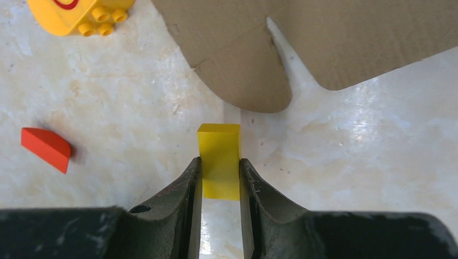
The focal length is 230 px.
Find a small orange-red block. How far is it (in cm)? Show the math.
Pixel: (40, 140)
Endpoints: (23, 128), (68, 159)
Span in the image = √((68 - 23)² + (159 - 128)²) = 55 px
Physical span ≈ 5.4 cm
Depth = focal length × physical span / span in the image = 230 × 5.4 / 55 = 22.6 cm
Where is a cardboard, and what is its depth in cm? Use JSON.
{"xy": [357, 39], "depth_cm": 12.9}
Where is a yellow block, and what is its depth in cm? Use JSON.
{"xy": [218, 136], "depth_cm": 13.5}
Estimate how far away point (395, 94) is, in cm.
13.4
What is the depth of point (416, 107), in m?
0.13
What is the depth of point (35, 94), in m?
0.22
